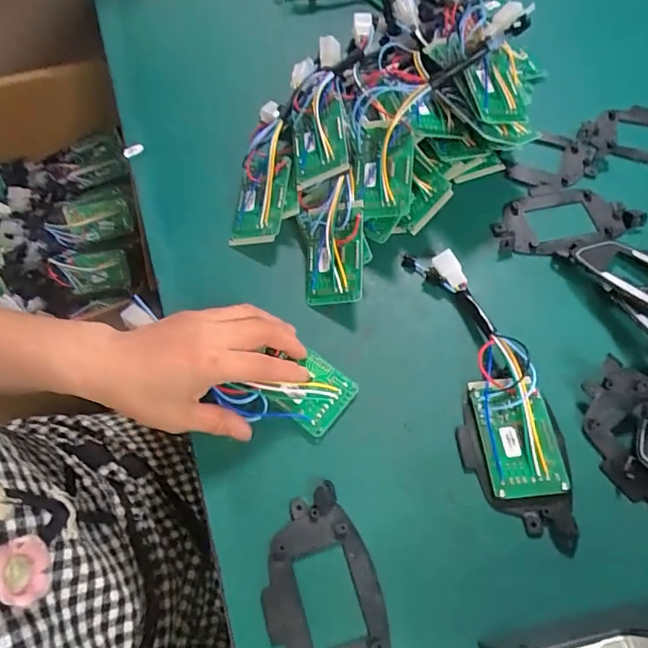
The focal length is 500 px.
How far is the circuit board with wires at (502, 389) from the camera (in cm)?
36.6
